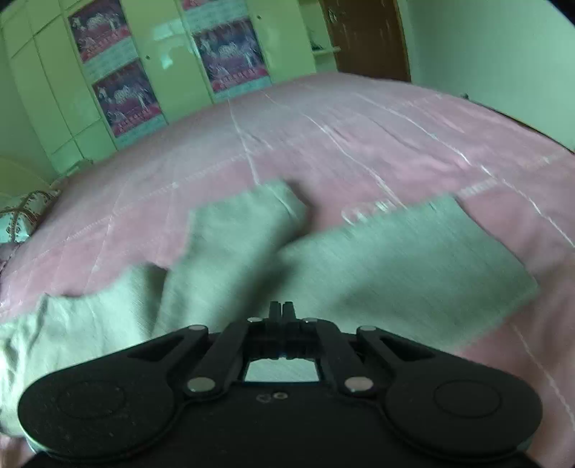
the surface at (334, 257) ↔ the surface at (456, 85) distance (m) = 2.647
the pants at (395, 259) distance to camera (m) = 0.207
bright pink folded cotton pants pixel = not visible
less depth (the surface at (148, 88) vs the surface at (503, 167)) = surface at (503, 167)
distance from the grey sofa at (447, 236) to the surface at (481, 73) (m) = not in this picture
